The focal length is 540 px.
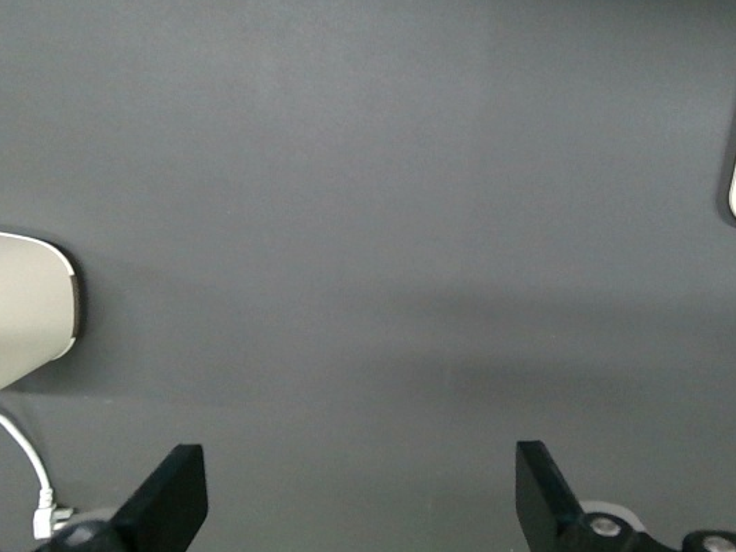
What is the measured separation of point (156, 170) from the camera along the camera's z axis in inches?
21.81

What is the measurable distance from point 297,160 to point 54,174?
0.826ft

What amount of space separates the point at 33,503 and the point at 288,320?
389mm

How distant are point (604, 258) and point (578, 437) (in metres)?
0.209

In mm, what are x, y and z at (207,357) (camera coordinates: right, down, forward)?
(-177, 90, 598)

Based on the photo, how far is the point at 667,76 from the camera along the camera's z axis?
1.655ft

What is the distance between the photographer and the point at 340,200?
1.805 feet

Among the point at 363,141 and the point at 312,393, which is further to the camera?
the point at 312,393

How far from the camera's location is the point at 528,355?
0.577 m

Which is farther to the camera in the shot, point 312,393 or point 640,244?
point 312,393

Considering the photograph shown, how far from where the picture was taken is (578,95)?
0.513 metres

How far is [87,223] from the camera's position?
1.873 ft

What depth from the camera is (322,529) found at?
641mm

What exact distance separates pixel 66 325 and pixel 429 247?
38.4 cm

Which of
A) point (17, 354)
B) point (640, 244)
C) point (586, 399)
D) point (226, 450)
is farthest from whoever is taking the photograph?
point (226, 450)

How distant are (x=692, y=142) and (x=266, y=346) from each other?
0.492 m

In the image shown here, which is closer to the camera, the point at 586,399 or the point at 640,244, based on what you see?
the point at 640,244

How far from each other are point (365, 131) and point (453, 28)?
0.424ft

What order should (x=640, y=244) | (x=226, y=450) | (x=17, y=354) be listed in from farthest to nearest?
(x=226, y=450)
(x=640, y=244)
(x=17, y=354)

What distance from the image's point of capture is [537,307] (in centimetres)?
56.4

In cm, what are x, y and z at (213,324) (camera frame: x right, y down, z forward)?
(-16.7, 5.2, 58.9)

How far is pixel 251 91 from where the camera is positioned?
0.531 meters

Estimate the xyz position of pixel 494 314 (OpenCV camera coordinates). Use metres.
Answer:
(0.137, 0.042, 0.569)
